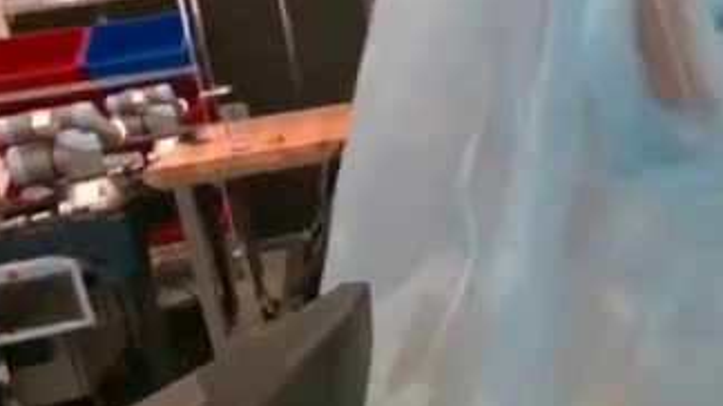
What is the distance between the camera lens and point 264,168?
232.3cm

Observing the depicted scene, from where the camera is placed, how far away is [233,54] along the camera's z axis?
445.4cm

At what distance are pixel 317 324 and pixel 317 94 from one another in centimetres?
453.1

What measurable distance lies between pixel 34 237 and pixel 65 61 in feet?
6.305

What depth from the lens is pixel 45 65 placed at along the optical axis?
3975 mm

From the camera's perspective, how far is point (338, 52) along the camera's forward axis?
454.2 centimetres

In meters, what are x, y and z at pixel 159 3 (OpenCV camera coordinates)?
(-1.140, -1.155, 4.369)

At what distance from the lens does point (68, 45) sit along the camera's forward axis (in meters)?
4.037

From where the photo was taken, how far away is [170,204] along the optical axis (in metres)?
2.678

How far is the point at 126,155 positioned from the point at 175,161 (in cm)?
29.4

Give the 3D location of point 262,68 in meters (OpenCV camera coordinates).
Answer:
(-0.578, -0.817, 4.490)

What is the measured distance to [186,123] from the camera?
11.320 feet

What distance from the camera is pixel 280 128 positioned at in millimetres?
2750

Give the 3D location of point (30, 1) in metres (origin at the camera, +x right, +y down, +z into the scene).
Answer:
(-1.854, -1.154, 4.423)

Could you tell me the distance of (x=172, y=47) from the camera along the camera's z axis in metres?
3.969
